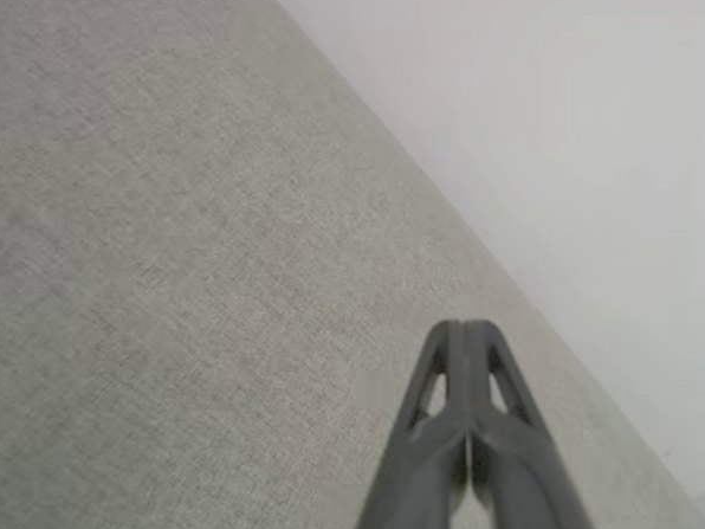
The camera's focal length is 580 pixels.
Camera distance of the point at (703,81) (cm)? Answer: About 49.5 cm.
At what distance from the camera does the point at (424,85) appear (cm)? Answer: About 57.0 cm.
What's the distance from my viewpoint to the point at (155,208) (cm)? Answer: About 23.3 cm.
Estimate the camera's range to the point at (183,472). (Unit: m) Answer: About 0.189 m.
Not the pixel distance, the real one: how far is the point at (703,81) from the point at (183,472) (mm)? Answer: About 541 mm.
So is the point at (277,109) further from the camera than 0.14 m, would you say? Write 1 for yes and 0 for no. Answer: 1
